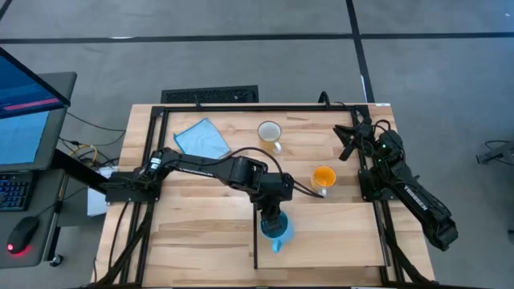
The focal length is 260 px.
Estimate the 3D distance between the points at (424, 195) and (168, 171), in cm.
77.4
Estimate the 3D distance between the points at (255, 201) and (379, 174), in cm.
49.5
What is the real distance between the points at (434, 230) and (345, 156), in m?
0.343
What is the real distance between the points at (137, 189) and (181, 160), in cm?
37.4
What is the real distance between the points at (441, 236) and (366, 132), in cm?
39.0
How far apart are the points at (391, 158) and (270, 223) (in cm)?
47.3
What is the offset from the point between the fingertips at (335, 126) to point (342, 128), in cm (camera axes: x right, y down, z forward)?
2.7, 0.9, -0.2
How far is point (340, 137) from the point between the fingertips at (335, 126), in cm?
4.7
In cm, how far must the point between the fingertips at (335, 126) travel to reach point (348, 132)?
5.4
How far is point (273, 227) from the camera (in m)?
0.661
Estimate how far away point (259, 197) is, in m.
0.674
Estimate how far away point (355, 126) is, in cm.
92.7
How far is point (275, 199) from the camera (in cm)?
69.3
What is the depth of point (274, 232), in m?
0.672
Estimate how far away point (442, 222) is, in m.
0.810
